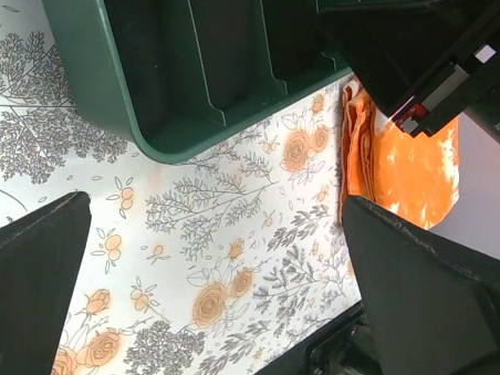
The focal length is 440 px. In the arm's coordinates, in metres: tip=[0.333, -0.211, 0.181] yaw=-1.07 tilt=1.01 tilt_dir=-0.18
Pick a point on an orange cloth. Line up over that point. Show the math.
Orange cloth: at (406, 174)
Spot straight below the gripper: (31, 149)
Offset right in the picture ≈ 0.422 m
Offset up in the picture ≈ -0.068 m
Picture right, in the arm's axes = (cos(yaw), sin(yaw)) = (cos(-1.07), sin(-1.07)) = (0.480, -0.877)
Picture up, in the arm's axes = (-sin(yaw), cos(yaw)) = (0.877, 0.480)
Move = offset right * picture right + offset up * picture up = 0.422 * (0.480, -0.877) + (-0.068) * (0.877, 0.480) = (0.143, -0.403) m
Target = tip + move = (0.333, -0.211) + (0.143, -0.403) = (0.476, -0.614) m
Distance to move = sqrt(0.143^2 + (-0.403)^2) = 0.428 m
Lined up already (within 0.02 m)? 0.428 >= 0.02, so no
